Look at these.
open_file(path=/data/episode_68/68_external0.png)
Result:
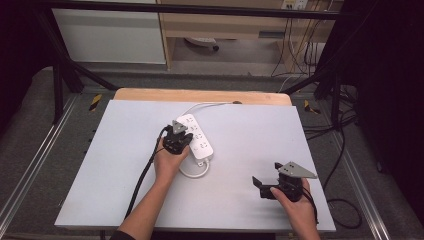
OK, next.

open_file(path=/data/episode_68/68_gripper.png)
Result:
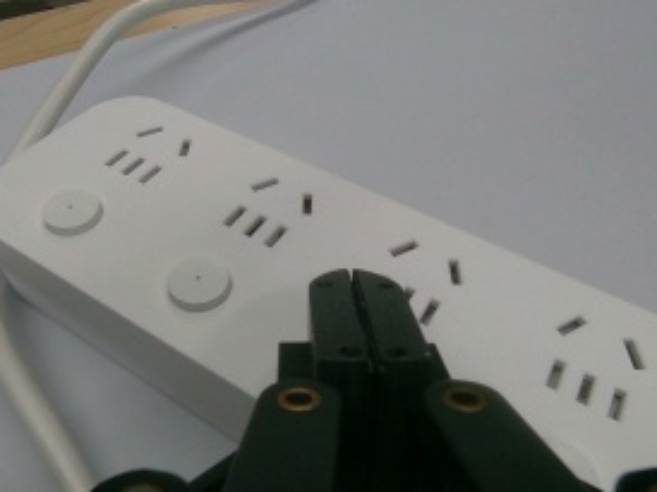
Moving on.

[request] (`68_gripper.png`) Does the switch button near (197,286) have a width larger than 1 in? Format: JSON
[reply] {"estimate": false}
